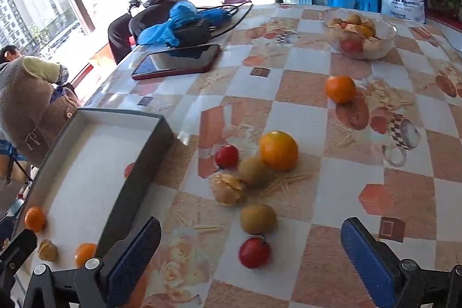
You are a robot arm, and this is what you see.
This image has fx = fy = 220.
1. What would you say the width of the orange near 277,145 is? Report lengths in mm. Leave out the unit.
32
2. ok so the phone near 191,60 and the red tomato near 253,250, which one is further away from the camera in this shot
phone
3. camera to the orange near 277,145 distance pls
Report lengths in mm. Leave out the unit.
177
